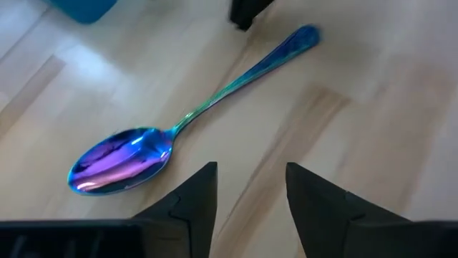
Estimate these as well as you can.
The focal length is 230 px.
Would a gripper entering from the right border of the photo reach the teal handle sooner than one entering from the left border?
Yes.
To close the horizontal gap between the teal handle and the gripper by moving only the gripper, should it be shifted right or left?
Right.
